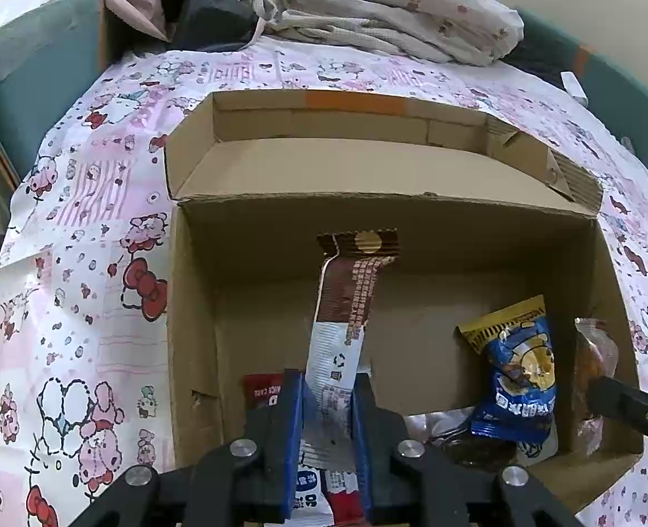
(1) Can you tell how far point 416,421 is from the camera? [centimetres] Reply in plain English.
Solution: The estimated depth of point 416,421 from the camera is 21.0 cm.
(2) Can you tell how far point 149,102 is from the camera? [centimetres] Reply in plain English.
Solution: The estimated depth of point 149,102 from the camera is 43.6 cm.
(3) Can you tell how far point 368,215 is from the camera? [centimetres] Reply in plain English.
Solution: The estimated depth of point 368,215 from the camera is 17.5 cm.
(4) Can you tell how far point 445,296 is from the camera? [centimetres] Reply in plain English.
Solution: The estimated depth of point 445,296 from the camera is 26.0 cm.
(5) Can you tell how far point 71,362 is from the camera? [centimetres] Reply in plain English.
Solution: The estimated depth of point 71,362 from the camera is 21.2 cm.
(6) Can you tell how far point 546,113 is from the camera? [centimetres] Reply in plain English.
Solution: The estimated depth of point 546,113 from the camera is 66.2 cm.
